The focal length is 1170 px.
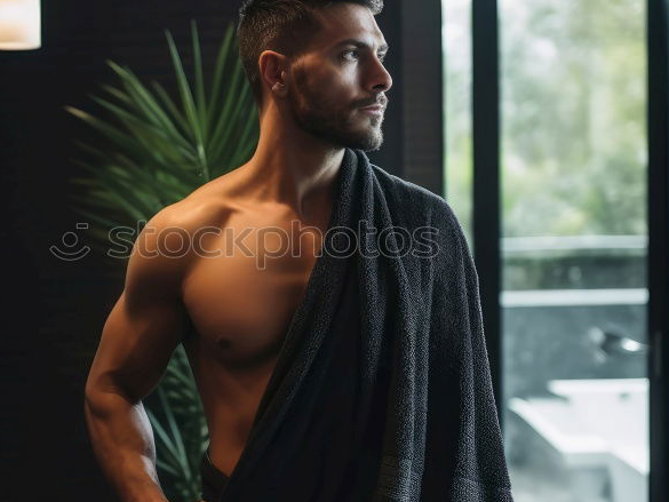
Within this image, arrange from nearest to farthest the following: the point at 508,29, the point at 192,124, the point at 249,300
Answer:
1. the point at 249,300
2. the point at 192,124
3. the point at 508,29

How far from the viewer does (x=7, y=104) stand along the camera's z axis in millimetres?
3009

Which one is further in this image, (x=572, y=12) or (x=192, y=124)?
(x=572, y=12)

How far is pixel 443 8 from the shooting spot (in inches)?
125

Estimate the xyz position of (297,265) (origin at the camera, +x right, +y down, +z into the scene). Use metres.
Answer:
(-0.05, 0.02, 1.65)

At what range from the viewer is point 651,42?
3350 mm

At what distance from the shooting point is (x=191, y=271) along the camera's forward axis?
5.46 ft

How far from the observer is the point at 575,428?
351 cm

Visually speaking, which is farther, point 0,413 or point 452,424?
point 0,413

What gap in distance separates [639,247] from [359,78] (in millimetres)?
2022

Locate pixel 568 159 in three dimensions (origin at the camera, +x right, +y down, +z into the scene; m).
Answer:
(0.66, -0.26, 3.38)

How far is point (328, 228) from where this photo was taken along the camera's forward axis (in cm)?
164

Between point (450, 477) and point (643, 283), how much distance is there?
1.96 meters

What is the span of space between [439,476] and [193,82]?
5.58 feet

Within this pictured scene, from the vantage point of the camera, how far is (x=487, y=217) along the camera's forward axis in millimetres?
3284

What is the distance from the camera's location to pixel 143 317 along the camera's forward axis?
5.60ft

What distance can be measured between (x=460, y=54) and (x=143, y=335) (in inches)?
70.4

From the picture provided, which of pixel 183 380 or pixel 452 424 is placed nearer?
pixel 452 424

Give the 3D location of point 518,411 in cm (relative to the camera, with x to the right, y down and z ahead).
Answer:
(53, 47, 346)

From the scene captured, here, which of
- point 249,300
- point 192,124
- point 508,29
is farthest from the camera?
point 508,29

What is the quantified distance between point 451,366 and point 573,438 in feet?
6.44

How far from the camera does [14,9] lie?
7.77ft

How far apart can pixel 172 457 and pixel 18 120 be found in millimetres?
966
